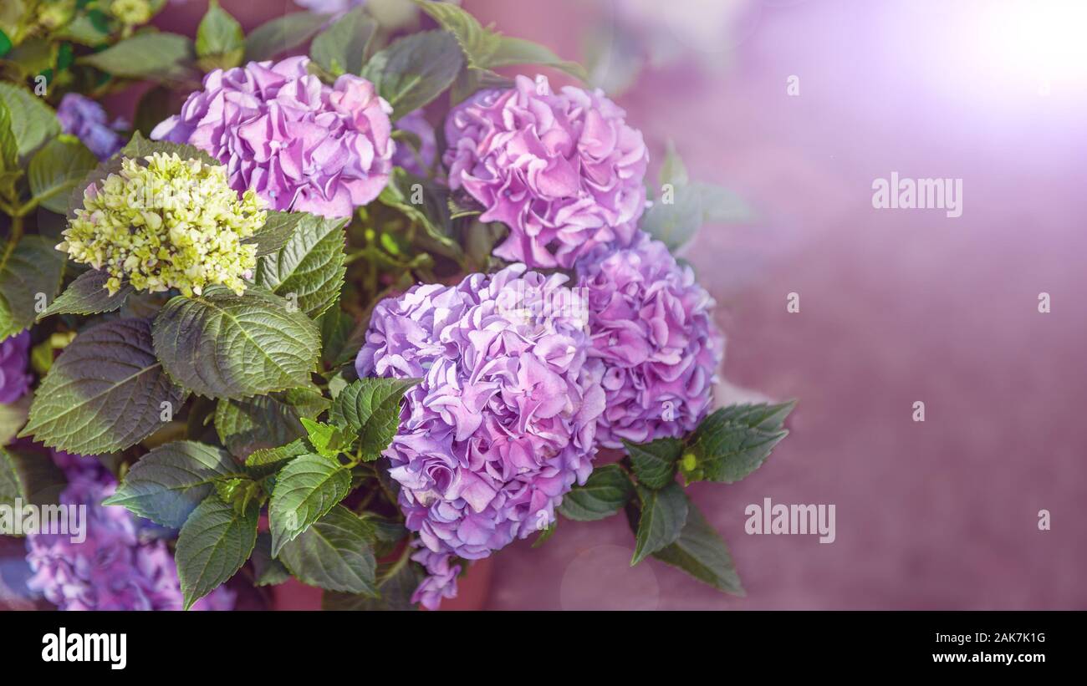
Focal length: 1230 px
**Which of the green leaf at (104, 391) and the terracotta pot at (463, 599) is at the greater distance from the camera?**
terracotta pot

